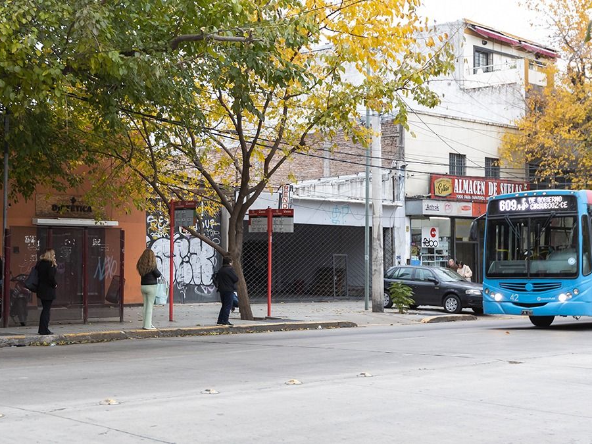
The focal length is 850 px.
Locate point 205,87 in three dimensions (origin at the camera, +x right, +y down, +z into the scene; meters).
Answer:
(-2.11, -3.14, 19.82)

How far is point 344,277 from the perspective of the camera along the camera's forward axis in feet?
115

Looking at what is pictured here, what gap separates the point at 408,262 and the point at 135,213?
13.4m

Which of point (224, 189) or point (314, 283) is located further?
point (314, 283)

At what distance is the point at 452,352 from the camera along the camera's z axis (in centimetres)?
1469

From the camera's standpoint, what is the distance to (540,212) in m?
20.2

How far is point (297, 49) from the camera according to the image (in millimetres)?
16546

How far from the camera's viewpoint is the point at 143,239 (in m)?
26.3

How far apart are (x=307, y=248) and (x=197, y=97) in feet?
47.4

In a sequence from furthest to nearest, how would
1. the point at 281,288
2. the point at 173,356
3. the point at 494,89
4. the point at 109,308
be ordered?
the point at 494,89, the point at 281,288, the point at 109,308, the point at 173,356

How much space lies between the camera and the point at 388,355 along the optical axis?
14.2 metres

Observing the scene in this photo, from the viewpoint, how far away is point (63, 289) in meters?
19.4

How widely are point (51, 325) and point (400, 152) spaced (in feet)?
68.0

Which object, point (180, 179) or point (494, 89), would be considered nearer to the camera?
point (180, 179)

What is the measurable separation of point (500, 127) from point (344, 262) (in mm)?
10861

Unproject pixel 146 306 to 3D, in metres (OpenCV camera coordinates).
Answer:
(-3.31, 1.86, 18.69)

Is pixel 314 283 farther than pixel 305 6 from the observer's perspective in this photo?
Yes

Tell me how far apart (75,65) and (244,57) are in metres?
3.04

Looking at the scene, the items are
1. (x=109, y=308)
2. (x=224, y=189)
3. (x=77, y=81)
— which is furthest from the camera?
(x=224, y=189)

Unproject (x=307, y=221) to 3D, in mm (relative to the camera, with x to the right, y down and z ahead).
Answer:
(443, -25, 32951)

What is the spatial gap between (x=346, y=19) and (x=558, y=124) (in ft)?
71.7

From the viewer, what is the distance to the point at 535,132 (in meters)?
39.2

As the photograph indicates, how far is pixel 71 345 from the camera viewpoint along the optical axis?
54.1 ft
